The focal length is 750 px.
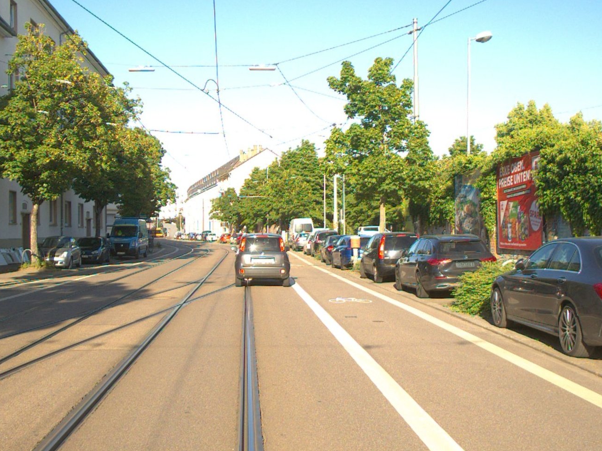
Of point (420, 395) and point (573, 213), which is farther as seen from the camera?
point (573, 213)

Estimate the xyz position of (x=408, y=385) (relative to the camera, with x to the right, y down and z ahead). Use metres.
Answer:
(1.11, 1.57, 7.76)

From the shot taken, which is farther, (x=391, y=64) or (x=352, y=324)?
(x=391, y=64)

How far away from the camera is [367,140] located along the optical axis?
27.8 meters

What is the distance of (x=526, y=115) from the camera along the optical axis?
3106 inches

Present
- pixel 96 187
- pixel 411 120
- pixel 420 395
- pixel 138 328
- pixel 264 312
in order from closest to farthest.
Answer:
pixel 420 395
pixel 138 328
pixel 264 312
pixel 411 120
pixel 96 187

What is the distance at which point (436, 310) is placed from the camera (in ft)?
48.9

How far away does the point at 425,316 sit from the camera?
14150 mm

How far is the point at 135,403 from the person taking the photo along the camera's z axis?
22.7ft

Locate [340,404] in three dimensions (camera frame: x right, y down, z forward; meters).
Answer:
(0.36, 1.56, 6.86)

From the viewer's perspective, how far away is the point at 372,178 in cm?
2839

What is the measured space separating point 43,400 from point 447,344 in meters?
5.70

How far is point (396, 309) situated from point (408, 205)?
61.7 ft

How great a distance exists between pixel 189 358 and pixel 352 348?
2262 millimetres

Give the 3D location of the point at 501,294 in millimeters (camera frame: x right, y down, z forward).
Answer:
(3295, 1076, 12484)

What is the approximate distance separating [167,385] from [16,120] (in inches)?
996

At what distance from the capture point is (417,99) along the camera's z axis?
110 ft

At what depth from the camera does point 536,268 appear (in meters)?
11.2

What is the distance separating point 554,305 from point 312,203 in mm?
64032

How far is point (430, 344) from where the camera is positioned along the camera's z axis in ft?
34.6

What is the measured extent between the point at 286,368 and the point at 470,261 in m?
9.78

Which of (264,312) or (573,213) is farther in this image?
(573,213)

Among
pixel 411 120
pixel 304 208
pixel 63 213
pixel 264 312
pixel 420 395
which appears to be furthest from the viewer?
pixel 304 208
